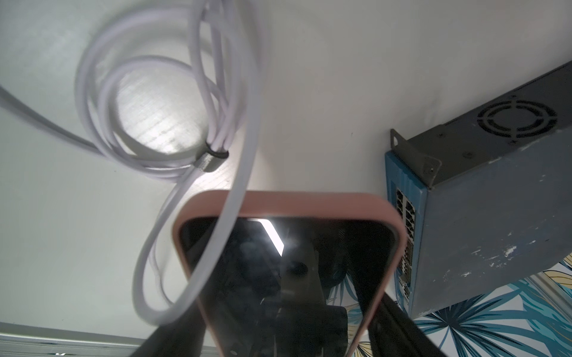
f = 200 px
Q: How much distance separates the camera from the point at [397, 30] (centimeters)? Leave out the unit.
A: 10.8
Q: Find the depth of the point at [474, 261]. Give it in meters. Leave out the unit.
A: 0.260
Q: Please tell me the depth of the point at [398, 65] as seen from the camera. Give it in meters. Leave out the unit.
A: 0.120
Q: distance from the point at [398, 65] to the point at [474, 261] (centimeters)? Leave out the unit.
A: 28.1
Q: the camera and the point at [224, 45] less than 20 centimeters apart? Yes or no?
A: Yes
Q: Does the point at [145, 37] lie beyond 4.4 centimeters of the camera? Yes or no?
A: Yes
